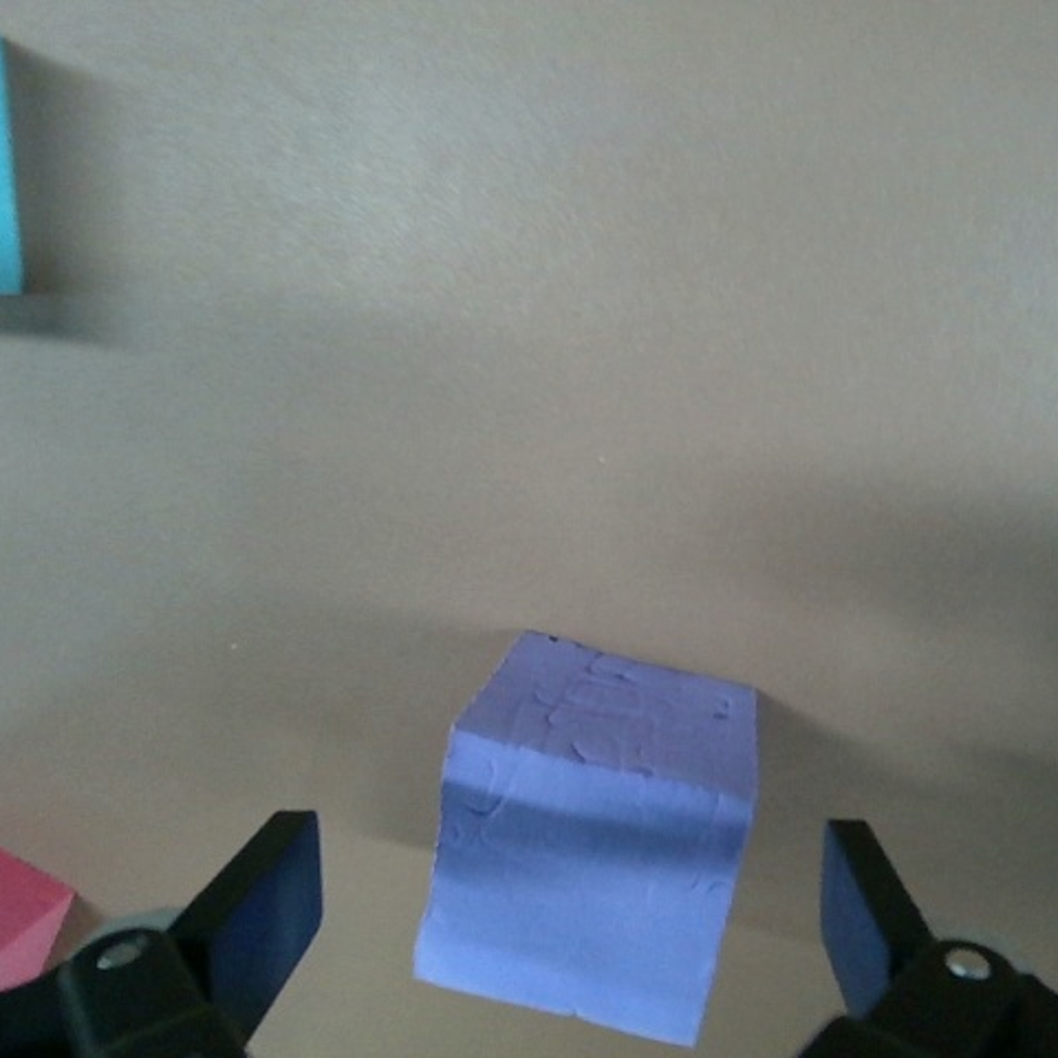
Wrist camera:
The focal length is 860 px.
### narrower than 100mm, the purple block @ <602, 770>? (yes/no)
Yes

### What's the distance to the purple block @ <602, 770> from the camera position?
165mm

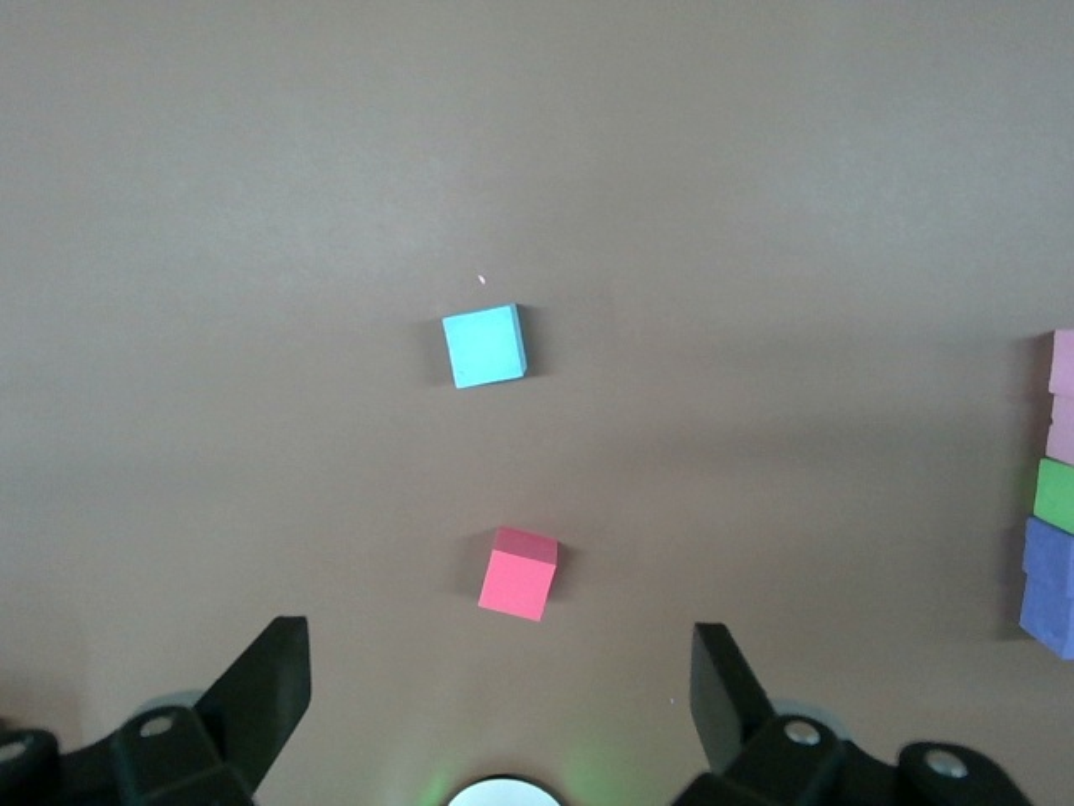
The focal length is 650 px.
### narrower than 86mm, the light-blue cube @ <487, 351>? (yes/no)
Yes

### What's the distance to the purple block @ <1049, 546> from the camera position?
608mm

